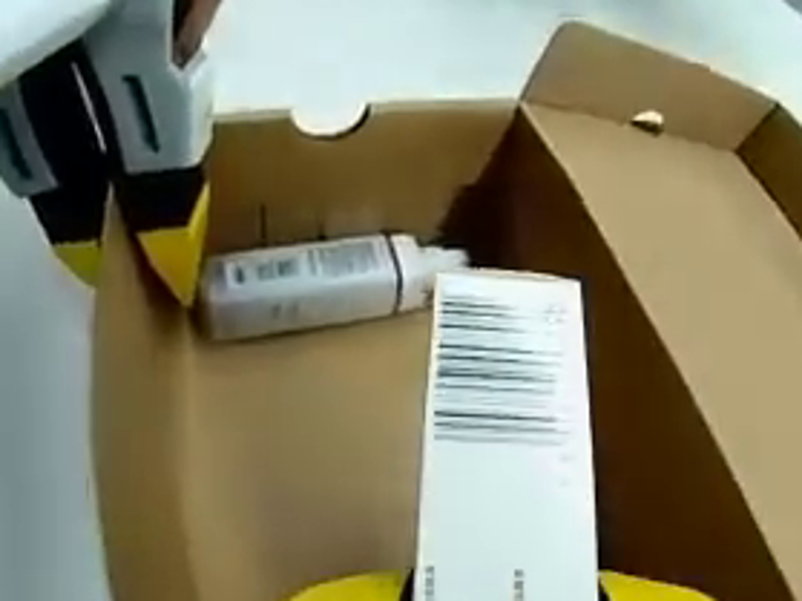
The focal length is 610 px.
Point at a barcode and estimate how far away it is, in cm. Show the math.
Position in the image: (501, 349)
Opposite edges: (436, 368), (559, 371)
Apparent size = sqrt((559 - 436)**2 + (371 - 368)**2) = 123 px
Physical size ~ 2.1 cm
Depth = focal length * physical size / apparent size = 610 * 2.1 / 123 = 10.4 cm
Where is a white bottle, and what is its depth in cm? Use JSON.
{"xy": [277, 291], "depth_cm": 22.5}
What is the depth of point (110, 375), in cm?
13.6
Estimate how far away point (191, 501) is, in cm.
19.2
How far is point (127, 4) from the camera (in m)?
0.120
